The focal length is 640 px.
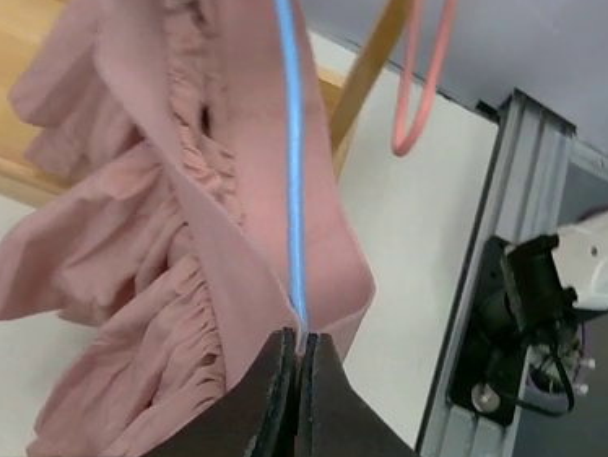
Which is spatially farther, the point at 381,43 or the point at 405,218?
the point at 405,218

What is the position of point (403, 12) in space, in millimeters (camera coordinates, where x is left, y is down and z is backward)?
(-63, -135, -408)

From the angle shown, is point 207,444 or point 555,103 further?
point 555,103

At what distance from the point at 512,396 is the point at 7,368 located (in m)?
0.446

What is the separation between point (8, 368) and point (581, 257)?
455 millimetres

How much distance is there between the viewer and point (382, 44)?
0.433 m

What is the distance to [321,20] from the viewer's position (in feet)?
2.595

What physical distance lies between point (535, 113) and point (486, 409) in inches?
15.47

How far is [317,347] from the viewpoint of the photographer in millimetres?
129

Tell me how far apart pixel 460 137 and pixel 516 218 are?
116 millimetres

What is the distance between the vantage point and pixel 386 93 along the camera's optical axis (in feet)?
2.445

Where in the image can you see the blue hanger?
(295,121)

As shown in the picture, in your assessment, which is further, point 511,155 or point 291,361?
point 511,155

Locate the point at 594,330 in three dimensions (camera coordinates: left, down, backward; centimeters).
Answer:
(-31.6, 11.1, -67.6)

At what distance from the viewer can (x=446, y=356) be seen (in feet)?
1.997

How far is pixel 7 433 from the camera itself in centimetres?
48.2

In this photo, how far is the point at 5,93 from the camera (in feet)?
1.983

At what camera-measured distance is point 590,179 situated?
2.546ft
